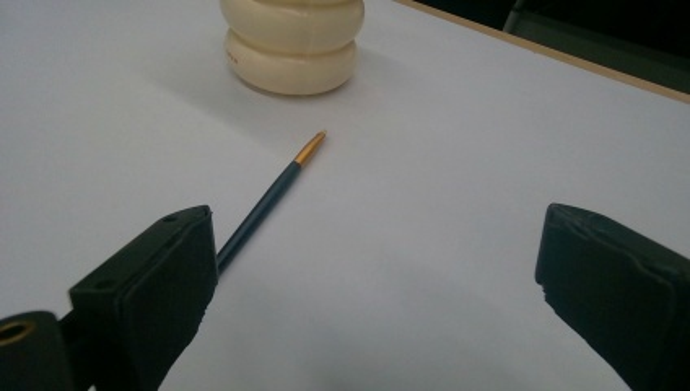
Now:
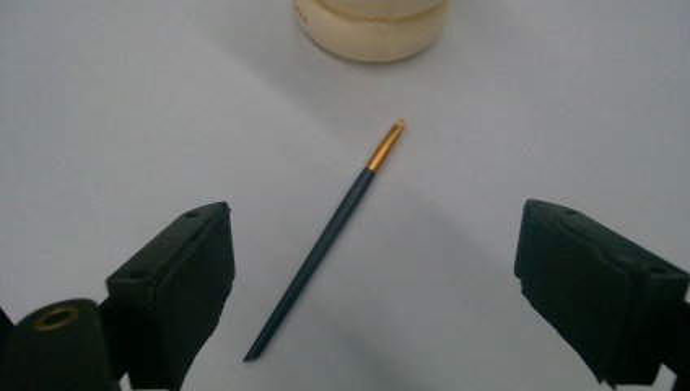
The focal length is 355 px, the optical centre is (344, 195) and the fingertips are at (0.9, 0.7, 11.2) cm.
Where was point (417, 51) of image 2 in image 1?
[334, 87]
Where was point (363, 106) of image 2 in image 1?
[289, 123]
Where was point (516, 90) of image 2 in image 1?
[422, 114]
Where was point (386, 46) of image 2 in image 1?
[305, 78]
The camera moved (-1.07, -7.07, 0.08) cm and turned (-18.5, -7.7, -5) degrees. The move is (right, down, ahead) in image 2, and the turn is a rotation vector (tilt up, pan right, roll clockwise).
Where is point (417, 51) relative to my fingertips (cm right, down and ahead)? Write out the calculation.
Match in image 1: (334, 87)
Lens distortion: small
Without the rotation = (334, 87) rotated by (18.5, 7.7, 5) degrees = (402, -57)
Shift in y = -57 - 51 = -108 px
Pixels from centre = -57 - 195 = -252 px
Depth = (focal length × move down - pixels from centre × move ahead) / shift = (355 × (-7.07) - (-252) × 0.08) / (-108) = (-2509.85 - (-20.16)) / (-108) = -2489.69 / (-108) = 23.1 cm
Right of the camera = (x - centre x) × depth / focal length = (417 - 344) × 23.1 / 355 = 4.8 cm
Down from the camera = (y - centre y) × depth / focal length = (51 - 195) × 23.1 / 355 = -9.4 cm
Offset = (right, down, depth) - fingertips = (4.8, -9.4, 23.1) - (0.9, 0.7, 11.2) = (3.9, -10.1, 11.9) cm
Would the fingertips close on that exact spot? no
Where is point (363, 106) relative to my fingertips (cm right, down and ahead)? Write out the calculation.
Match in image 1: (289, 123)
Lens distortion: small
Without the rotation = (289, 123) rotated by (18.5, 7.7, 5) degrees = (346, -11)
Shift in y = -11 - 106 = -117 px
Pixels from centre = -11 - 195 = -206 px
Depth = (focal length × move down - pixels from centre × move ahead) / shift = (355 × (-7.07) - (-206) × 0.08) / (-117) = (-2509.85 - (-16.48)) / (-117) = -2493.37 / (-117) = 21.3 cm
Right of the camera = (x - centre x) × depth / focal length = (363 - 344) × 21.3 / 355 = 1.1 cm
Down from the camera = (y - centre y) × depth / focal length = (106 - 195) × 21.3 / 355 = -5.3 cm
Offset = (right, down, depth) - fingertips = (1.1, -5.3, 21.3) - (0.9, 0.7, 11.2) = (0.2, -6.0, 10.1) cm
Would the fingertips close on that exact spot? no
